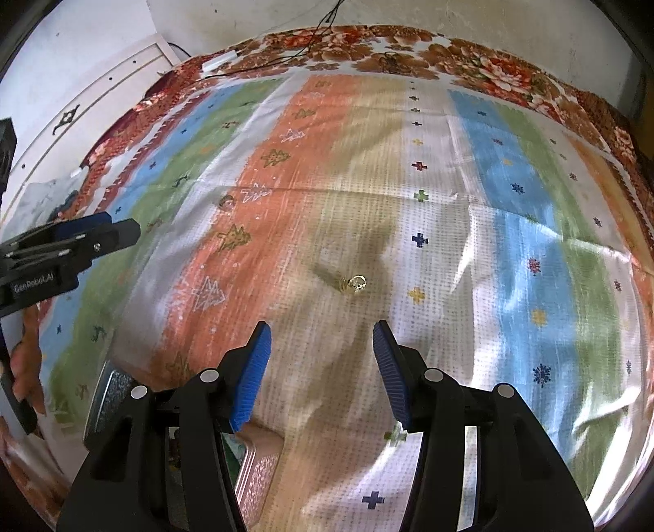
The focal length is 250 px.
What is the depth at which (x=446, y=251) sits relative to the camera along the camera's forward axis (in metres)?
0.22

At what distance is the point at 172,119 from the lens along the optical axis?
18.74 inches

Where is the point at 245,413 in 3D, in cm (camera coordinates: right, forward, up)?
(-2.9, 7.5, -5.2)

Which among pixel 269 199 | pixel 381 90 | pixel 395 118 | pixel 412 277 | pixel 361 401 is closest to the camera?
pixel 361 401

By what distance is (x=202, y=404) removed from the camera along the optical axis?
6.2 centimetres

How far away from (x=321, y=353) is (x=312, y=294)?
5.3cm

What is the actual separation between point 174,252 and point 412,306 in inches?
10.23

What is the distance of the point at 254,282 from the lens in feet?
0.75

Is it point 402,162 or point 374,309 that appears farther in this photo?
point 402,162

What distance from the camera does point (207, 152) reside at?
0.35 metres

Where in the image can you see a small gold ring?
(354, 284)

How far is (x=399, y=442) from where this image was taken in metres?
0.14

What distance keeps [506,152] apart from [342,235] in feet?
1.02

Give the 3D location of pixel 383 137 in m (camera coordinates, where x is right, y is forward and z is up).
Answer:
(0.081, 0.316, 0.185)

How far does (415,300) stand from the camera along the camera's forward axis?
20.2 cm

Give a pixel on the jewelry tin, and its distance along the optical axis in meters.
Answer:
[253,474], 0.104 meters

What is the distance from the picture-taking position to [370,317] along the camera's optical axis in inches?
7.92

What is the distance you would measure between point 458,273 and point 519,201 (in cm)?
15.1
